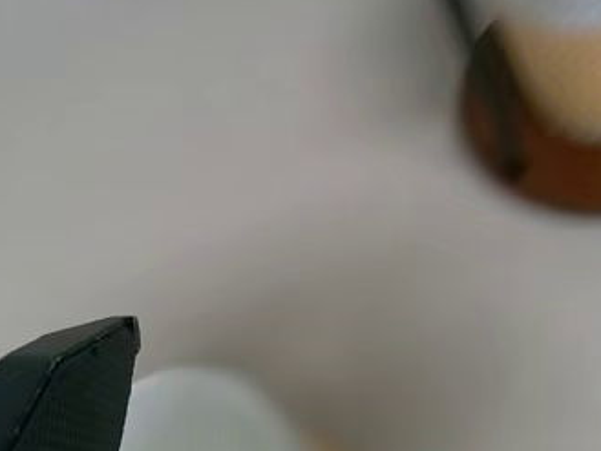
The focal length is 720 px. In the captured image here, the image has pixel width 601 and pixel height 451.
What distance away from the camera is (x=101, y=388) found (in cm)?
8.8

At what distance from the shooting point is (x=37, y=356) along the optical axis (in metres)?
0.078

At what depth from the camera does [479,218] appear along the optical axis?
0.271 meters

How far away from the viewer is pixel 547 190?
0.860ft

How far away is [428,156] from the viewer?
290 mm

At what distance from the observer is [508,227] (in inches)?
10.43

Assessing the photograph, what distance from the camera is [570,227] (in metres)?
0.256
